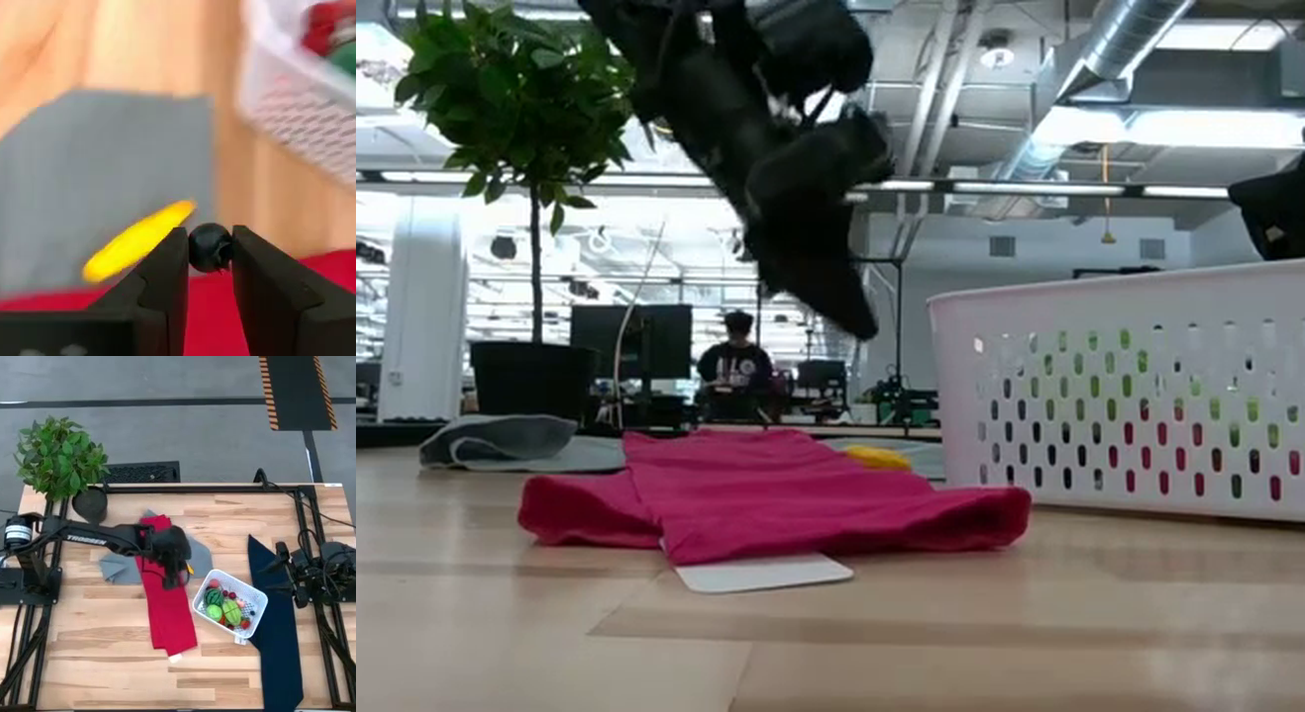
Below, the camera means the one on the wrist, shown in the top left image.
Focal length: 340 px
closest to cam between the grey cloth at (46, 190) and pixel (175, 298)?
pixel (175, 298)
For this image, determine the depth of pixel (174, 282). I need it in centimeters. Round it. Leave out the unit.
7
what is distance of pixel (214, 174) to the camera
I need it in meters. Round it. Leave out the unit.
0.20
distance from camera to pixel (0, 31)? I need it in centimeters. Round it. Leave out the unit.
22
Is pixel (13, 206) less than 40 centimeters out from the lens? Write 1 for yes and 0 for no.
1
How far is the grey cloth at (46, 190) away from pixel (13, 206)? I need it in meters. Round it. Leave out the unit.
0.02
